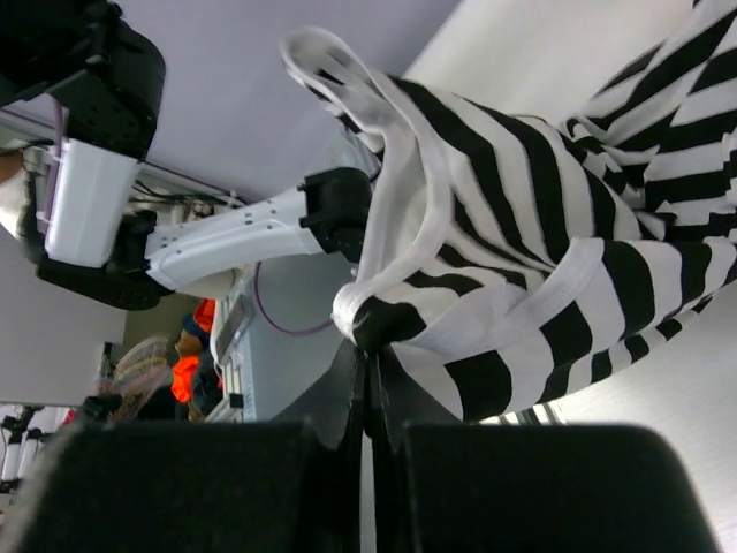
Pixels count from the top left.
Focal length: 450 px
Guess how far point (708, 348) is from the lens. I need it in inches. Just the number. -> 11.9
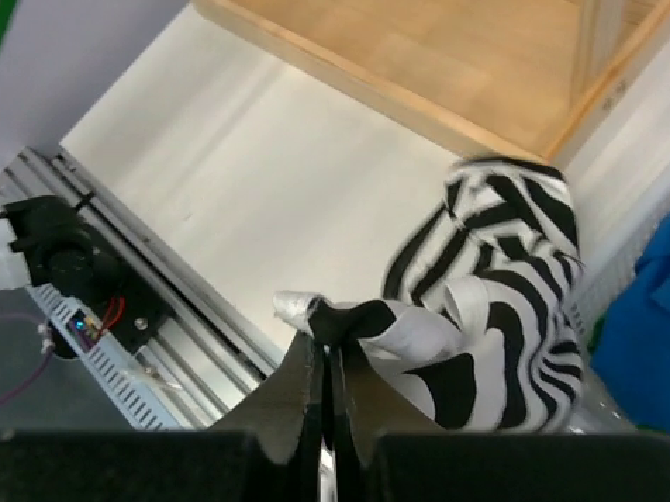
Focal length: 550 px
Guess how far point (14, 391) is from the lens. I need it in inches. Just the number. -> 25.7
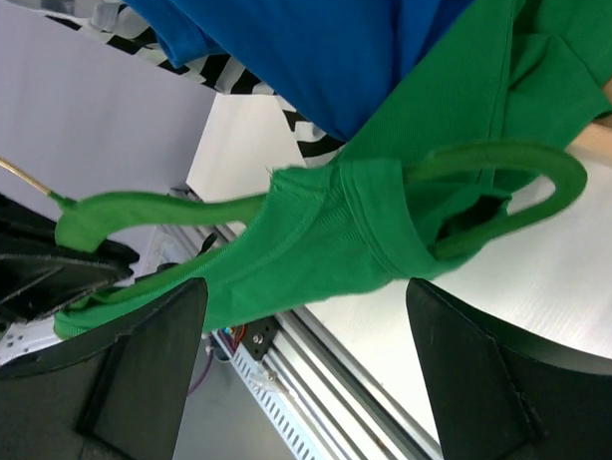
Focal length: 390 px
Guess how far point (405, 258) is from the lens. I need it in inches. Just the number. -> 7.3
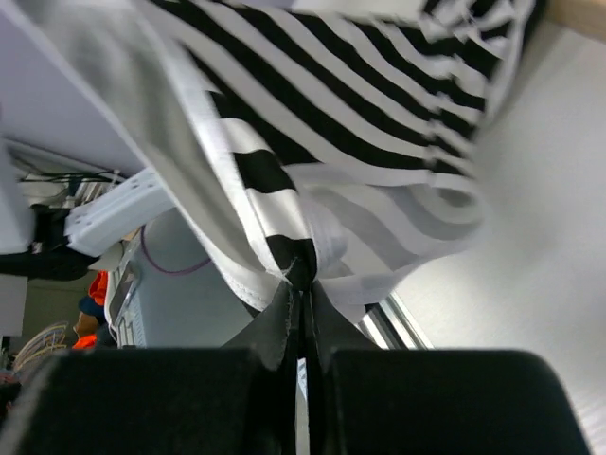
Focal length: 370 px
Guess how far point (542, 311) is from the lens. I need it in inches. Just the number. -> 11.4
